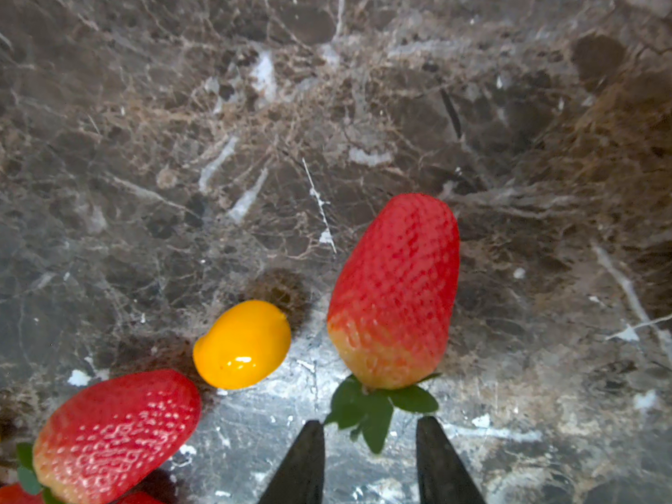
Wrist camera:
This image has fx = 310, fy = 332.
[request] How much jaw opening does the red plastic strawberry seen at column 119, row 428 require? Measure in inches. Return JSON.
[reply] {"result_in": 1.5}
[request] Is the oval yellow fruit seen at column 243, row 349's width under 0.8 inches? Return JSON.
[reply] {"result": false}
